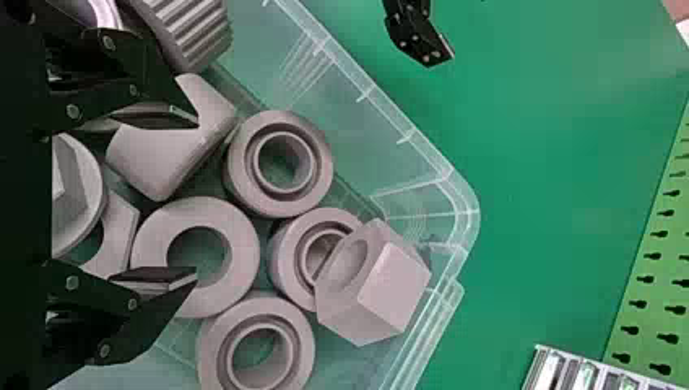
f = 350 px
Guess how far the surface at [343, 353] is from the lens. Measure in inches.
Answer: 12
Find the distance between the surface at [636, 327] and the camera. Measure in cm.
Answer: 57
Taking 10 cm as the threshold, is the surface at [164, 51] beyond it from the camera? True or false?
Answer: True
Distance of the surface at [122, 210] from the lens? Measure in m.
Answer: 0.26
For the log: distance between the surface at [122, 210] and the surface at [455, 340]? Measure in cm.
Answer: 41
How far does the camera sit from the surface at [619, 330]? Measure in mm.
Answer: 584
